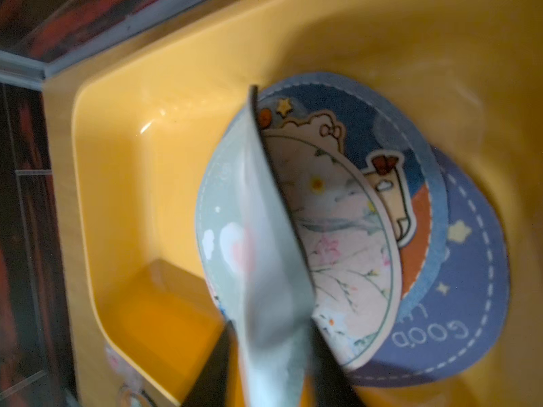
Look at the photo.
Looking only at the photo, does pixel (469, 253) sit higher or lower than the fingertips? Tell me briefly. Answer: Pixel (469, 253) is higher in the photo.
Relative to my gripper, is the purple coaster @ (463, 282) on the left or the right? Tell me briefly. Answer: Right, no doubt.
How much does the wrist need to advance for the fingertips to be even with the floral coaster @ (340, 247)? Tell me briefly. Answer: Approximately 6 centimeters.
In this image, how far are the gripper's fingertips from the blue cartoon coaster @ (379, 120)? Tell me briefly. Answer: About 13 centimeters.
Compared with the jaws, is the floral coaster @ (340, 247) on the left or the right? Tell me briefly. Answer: The floral coaster @ (340, 247)? right.
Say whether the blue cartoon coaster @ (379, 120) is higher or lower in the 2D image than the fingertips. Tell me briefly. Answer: In the 2D image, the blue cartoon coaster @ (379, 120) appears higher than the fingertips.
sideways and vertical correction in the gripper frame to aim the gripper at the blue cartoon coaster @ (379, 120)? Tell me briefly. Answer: Move the gripper 7 centimeters right and 7 centimeters up.
